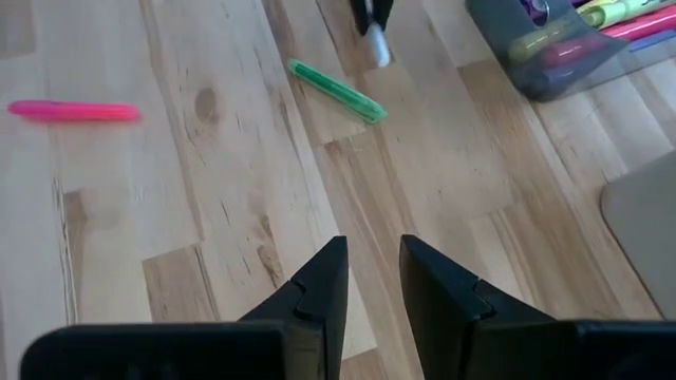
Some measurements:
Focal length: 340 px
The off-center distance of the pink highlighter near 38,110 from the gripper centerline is 24 cm left.
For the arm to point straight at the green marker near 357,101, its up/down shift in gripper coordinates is 3 cm up.
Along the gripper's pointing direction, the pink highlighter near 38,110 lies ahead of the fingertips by 16 cm.
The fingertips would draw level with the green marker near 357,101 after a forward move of 17 cm.
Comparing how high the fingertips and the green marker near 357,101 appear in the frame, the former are lower.
